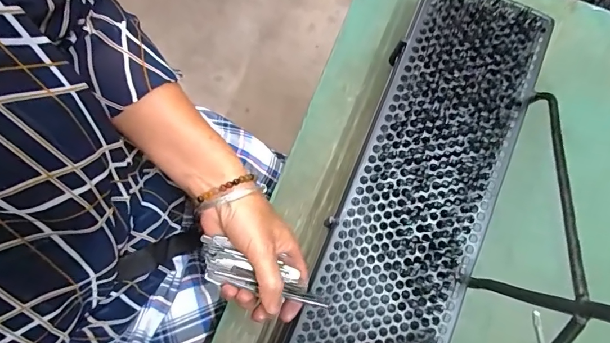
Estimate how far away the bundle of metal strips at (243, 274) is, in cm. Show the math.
Opposite edges: (204, 276), (330, 304)
Physical size ~ 11.5 cm
Apparent size = sqrt((330 - 204)**2 + (304 - 276)**2) = 129 px
Focal length ~ 410 px
Distance from the camera = focal length * physical size / apparent size = 410 * 11.5 / 129 = 36.6 cm
